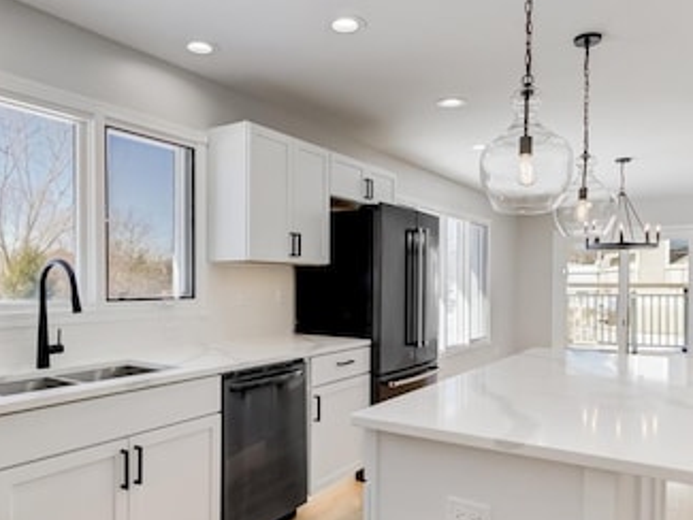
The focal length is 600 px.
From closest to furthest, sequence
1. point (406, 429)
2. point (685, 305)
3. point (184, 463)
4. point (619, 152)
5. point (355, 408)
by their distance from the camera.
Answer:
point (406, 429) < point (184, 463) < point (355, 408) < point (619, 152) < point (685, 305)

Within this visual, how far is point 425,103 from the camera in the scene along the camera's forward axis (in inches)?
157

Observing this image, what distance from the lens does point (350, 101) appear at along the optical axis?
395cm

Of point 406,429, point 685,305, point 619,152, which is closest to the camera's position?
point 406,429

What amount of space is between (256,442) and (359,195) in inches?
76.4

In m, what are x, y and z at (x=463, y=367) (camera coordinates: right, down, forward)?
(1.33, 1.23, 6.69)

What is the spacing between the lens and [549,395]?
2004 millimetres

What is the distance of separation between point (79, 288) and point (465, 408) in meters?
1.98

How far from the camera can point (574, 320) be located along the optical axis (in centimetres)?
840

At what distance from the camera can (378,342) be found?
3728mm

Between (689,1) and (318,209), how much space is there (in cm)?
219

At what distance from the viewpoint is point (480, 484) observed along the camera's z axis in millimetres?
1593

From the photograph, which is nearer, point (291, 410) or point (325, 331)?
point (291, 410)

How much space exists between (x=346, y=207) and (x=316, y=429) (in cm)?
168

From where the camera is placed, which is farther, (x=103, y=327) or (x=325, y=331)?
(x=325, y=331)

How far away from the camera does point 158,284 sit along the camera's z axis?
3.29 m

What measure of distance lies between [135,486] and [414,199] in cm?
410

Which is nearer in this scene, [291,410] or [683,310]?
[291,410]

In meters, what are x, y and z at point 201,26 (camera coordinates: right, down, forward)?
(-0.68, -1.09, 2.84)

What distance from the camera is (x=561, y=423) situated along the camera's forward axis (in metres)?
1.63

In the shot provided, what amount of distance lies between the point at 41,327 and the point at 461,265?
5.15m

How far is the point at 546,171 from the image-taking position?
2.12 meters

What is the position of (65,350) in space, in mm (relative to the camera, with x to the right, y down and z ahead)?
(-1275, 415, 2696)
